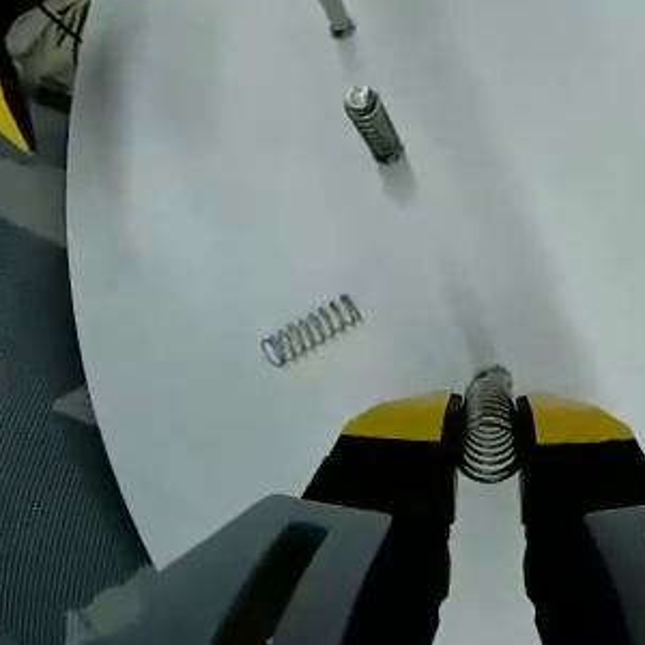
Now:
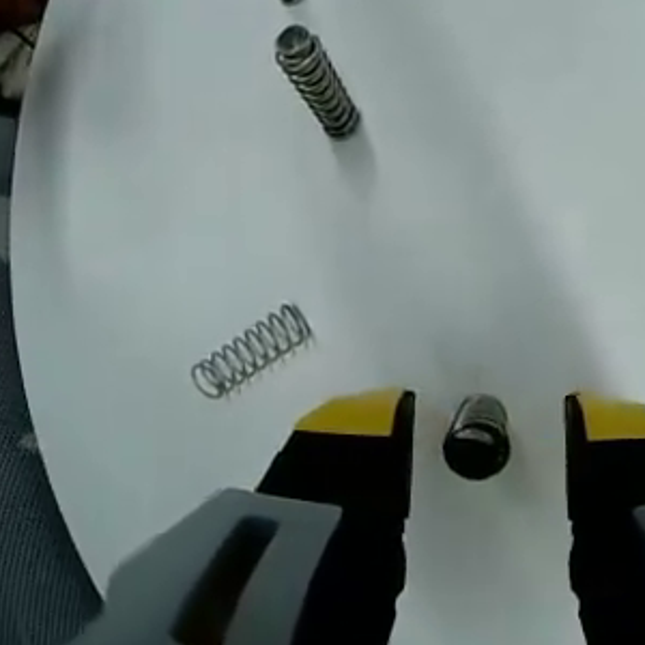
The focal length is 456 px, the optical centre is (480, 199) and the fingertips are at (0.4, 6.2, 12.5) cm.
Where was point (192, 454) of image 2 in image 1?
[257, 420]
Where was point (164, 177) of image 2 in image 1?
[229, 179]
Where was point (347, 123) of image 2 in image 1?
[393, 153]
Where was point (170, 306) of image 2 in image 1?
[239, 291]
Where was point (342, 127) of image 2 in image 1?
[389, 155]
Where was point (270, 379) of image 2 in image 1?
[325, 352]
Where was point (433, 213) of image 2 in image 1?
[460, 228]
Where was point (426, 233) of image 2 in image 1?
[455, 244]
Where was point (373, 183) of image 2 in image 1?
[412, 201]
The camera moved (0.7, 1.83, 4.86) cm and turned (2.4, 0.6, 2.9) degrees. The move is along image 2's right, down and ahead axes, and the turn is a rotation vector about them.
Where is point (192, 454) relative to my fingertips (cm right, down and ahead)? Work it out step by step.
Same point in image 1: (257, 420)
Lens distortion: too large to triangulate
Depth by eye ~ 13.9 cm
Right of the camera ~ -12.0 cm
Down from the camera ~ 10.6 cm
Offset = (right, down, depth) - fingertips = (-12.0, 10.6, 13.9) - (0.4, 6.2, 12.5) = (-12.4, 4.4, 1.4) cm
Between the fingers? no
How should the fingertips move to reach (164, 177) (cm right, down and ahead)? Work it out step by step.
Same point in image 1: (229, 179)
Lens distortion: too large to triangulate
Depth by eye ~ 18.0 cm
Right of the camera ~ -15.1 cm
Down from the camera ~ -1.1 cm
Offset = (right, down, depth) - fingertips = (-15.1, -1.1, 18.0) - (0.4, 6.2, 12.5) = (-15.5, -7.3, 5.5) cm
Between the fingers? no
